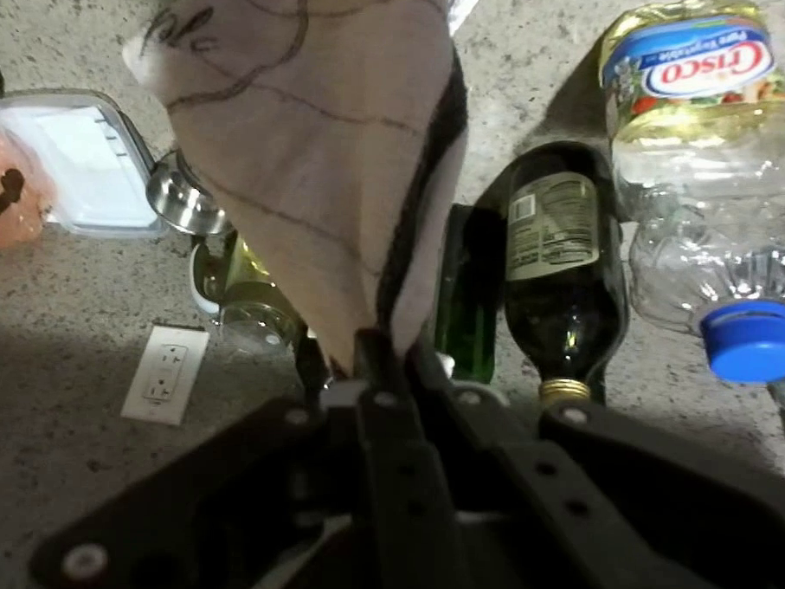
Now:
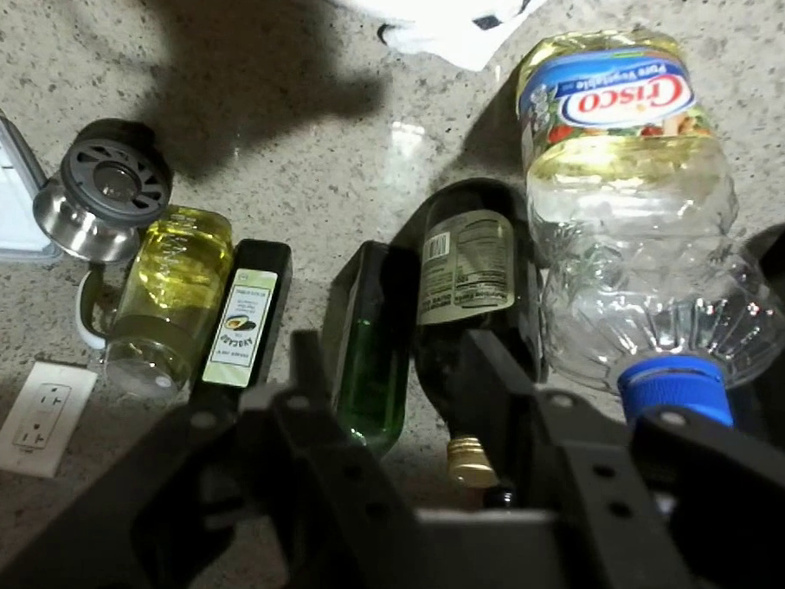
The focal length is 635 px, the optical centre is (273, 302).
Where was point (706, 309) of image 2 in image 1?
[781, 260]
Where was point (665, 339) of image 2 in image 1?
[743, 287]
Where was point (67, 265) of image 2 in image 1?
[172, 238]
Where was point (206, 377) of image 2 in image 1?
[310, 334]
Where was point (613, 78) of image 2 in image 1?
[694, 48]
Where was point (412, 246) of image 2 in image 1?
[495, 207]
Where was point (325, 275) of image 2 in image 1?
hidden
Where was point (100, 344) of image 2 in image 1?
[215, 308]
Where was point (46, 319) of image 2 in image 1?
[158, 288]
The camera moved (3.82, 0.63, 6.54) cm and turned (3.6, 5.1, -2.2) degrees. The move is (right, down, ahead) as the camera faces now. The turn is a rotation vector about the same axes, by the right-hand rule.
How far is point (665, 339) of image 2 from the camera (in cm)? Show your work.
Same point in image 1: (743, 287)
Lens distortion: small
Corrected for the turn = (743, 287) rotated by (-3.6, -5.1, 2.2) degrees = (661, 343)
Parallax in x = 661 - 665 = -4 px, too small to triangulate
Depth by eye ≈ 33.5 cm
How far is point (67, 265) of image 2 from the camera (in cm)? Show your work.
Same point in image 1: (172, 238)
Lens distortion: small
Corrected for the turn = (172, 238) rotated by (-3.6, -5.1, 2.2) degrees = (115, 272)
Parallax in x = 115 - 67 = 48 px
Pixels from centre = 115 - 273 = -158 px
Depth = (focal length * move right - pixels from centre * move ahead) / parallax = (635 * 3.82 - (-158) * 6.54) / 48 = (2425.7 - (-1033.32)) / 48 = 3459.02 / 48 = 72.1 cm
